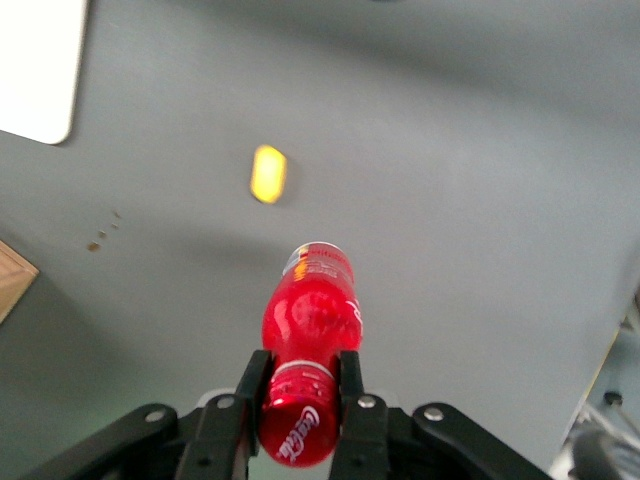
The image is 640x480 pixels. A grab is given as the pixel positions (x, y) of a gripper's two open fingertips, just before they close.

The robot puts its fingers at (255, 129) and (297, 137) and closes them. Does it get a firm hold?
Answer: No

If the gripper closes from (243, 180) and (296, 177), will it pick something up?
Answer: Yes

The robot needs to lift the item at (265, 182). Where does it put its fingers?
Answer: [[251, 170], [291, 177]]

